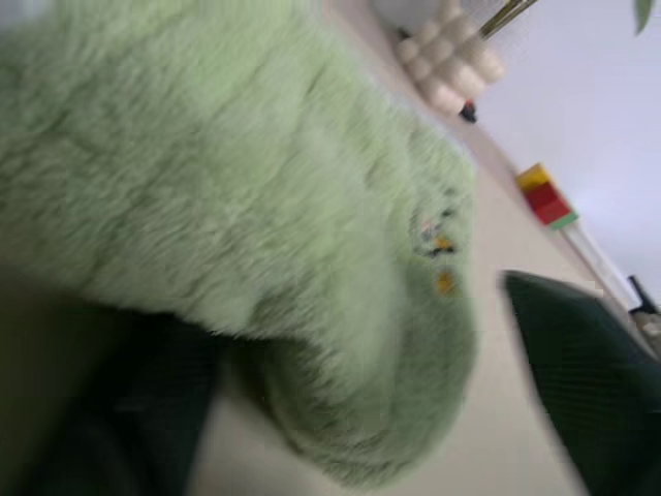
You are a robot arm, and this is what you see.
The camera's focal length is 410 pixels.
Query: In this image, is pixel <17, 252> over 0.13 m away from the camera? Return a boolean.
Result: false
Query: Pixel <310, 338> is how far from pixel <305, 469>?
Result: 0.038 m
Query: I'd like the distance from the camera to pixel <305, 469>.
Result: 0.085 m
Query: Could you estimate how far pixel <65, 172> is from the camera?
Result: 0.057 m
